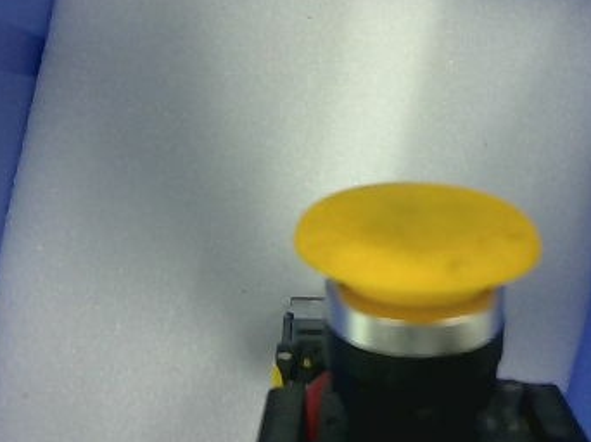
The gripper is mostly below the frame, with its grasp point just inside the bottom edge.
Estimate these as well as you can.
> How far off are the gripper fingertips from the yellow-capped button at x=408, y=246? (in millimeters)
46mm
